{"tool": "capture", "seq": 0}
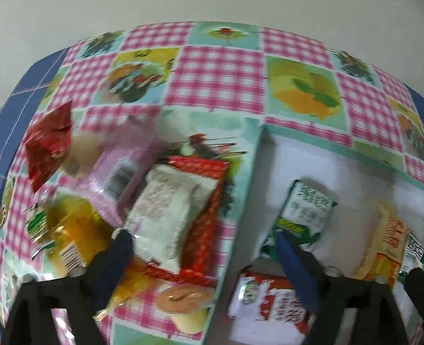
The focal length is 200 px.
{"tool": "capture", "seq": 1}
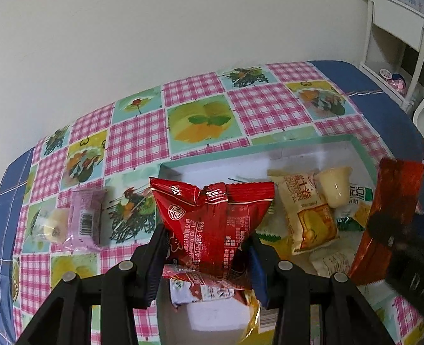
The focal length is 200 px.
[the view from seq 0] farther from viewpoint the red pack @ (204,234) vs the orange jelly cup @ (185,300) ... The red pack
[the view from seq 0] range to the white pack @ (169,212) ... 0.15 metres
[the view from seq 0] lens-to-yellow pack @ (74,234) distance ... 0.14 metres
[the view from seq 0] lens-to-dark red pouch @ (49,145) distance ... 0.11 metres
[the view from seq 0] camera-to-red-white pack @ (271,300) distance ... 0.12 metres
